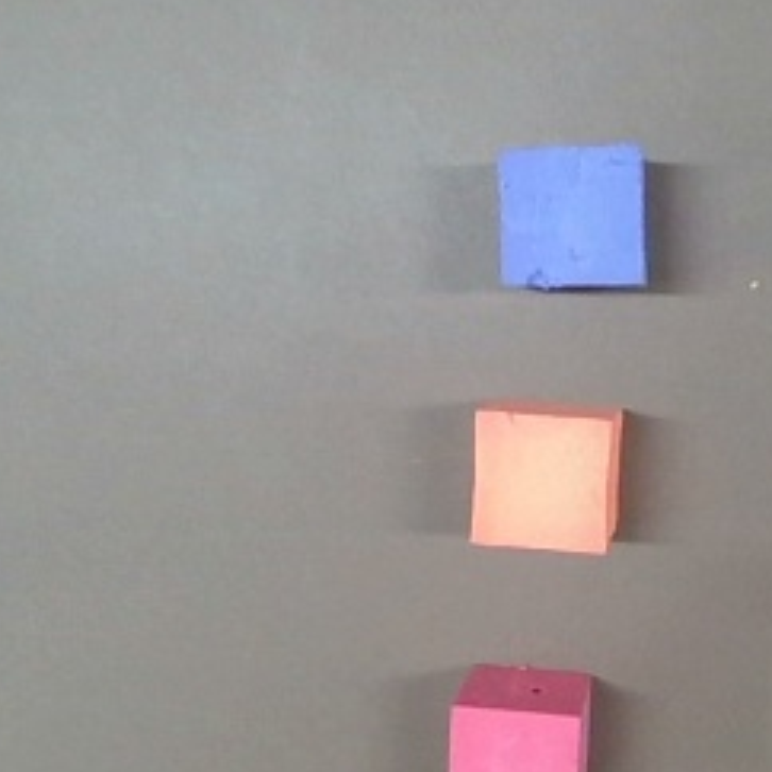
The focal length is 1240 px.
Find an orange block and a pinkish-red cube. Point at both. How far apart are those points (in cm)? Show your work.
Orange block: at (547, 476), depth ~ 55.2 cm
Pinkish-red cube: at (518, 754), depth ~ 56.5 cm
Gap across the image ~ 12.8 cm
Depth gap = 56.5 - 55.2 = 1.3 cm
Straight-line distance = sqrt(gap across the image**2 + depth gap**2) = sqrt(12.8**2 + 1.3**2) = 12.9 cm
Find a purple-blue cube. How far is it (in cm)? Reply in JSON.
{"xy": [572, 218], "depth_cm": 53.0}
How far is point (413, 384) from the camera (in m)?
0.605
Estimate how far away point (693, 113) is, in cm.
57.4
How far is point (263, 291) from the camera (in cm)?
60.4
